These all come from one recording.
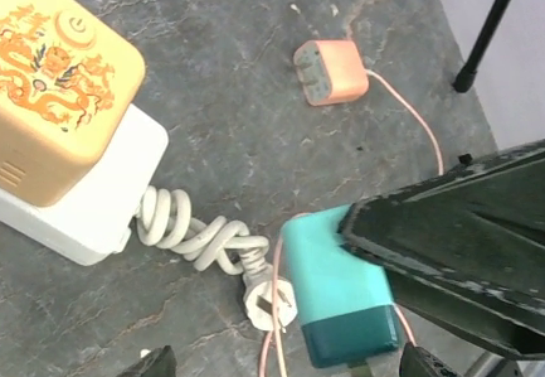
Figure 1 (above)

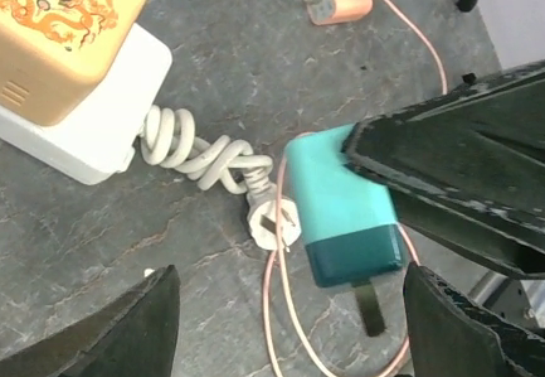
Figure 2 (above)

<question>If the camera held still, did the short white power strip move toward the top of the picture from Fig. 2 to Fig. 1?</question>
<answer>no</answer>
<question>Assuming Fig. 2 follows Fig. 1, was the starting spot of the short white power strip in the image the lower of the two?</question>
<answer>yes</answer>
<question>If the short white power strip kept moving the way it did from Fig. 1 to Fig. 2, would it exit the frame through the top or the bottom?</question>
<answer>the top</answer>
